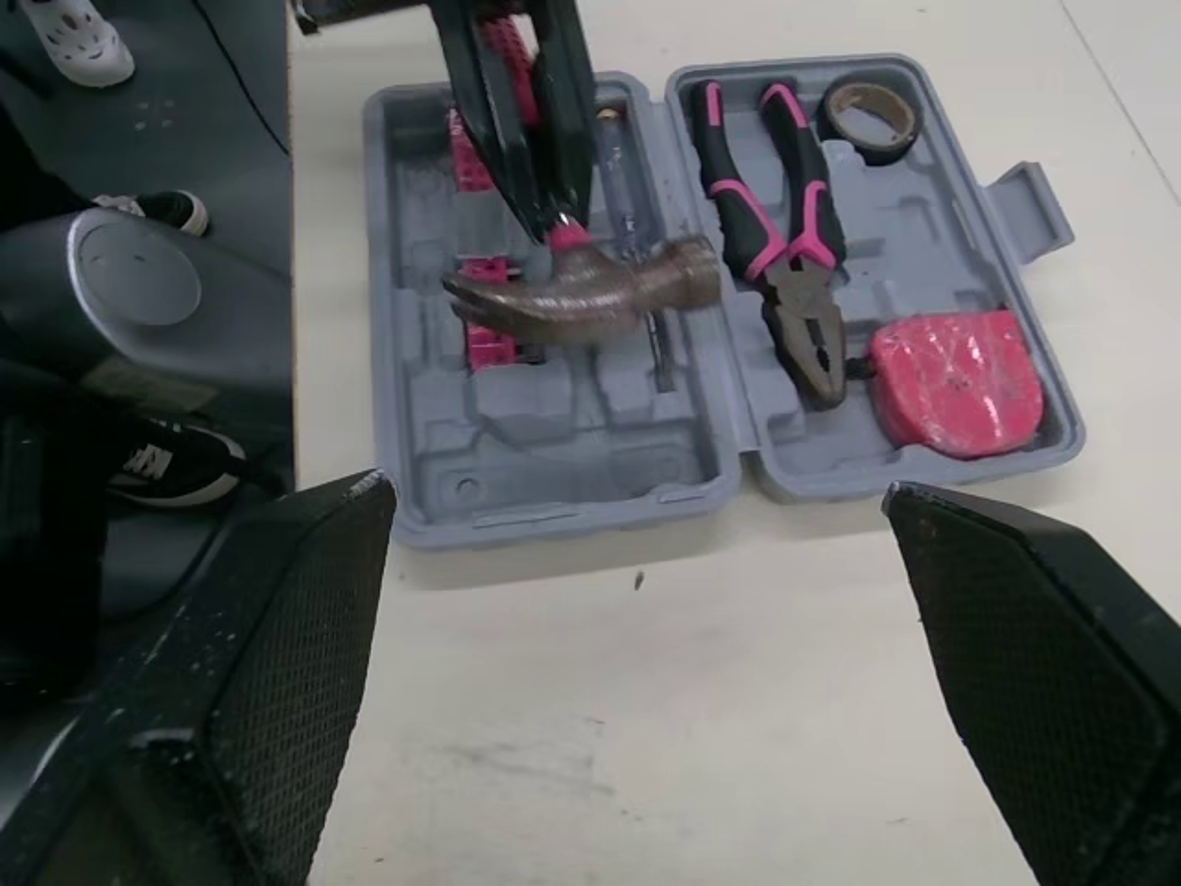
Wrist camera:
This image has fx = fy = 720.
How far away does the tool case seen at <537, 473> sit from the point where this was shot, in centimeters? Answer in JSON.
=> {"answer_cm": 25.2}
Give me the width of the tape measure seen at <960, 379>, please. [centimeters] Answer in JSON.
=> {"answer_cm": 6.0}
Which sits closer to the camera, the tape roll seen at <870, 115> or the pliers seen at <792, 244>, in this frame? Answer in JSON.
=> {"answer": "pliers"}
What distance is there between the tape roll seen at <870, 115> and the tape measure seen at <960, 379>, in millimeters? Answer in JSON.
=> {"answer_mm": 142}
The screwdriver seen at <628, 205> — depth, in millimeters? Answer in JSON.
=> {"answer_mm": 289}
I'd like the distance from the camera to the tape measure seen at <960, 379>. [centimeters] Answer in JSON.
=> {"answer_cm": 25.6}
